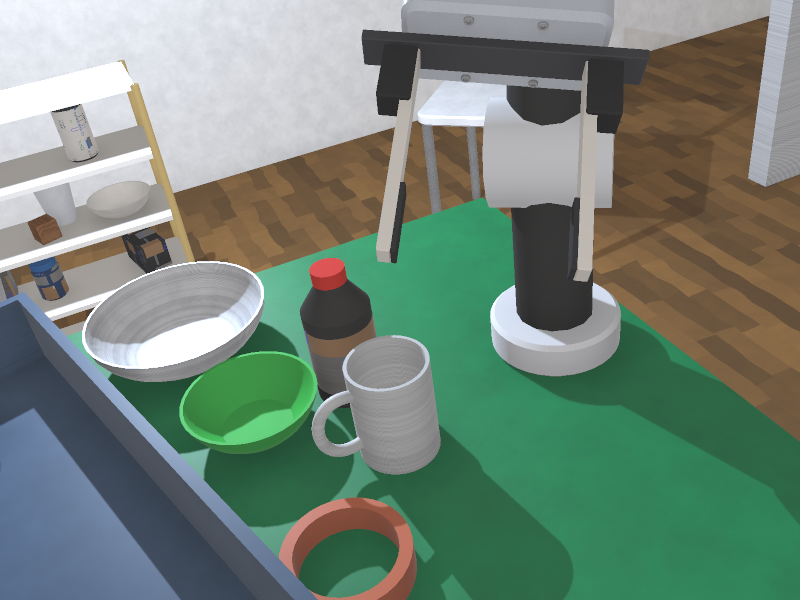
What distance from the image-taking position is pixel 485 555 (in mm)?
570

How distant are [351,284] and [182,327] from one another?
0.257m

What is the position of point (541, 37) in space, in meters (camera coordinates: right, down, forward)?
(0.066, -0.123, 0.374)

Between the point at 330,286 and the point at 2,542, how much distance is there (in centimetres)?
32.9

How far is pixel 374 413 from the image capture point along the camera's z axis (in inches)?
23.99

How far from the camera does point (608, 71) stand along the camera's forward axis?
0.369 m

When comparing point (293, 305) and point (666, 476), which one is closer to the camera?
point (666, 476)

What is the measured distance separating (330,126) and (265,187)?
40.4 cm

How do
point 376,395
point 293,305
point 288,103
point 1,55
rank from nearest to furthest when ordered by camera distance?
point 376,395 → point 293,305 → point 1,55 → point 288,103

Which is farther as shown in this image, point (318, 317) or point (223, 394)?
point (223, 394)

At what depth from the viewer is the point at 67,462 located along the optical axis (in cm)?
70.1

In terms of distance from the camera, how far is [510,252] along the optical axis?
0.897 metres

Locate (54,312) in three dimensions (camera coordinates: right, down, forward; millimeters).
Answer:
(-792, 29, 1834)

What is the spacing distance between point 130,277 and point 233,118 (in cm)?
124.8

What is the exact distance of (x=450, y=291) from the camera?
849 mm

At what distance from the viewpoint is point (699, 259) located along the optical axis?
2240 millimetres

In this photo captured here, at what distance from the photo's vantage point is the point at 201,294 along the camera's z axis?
87.1 cm
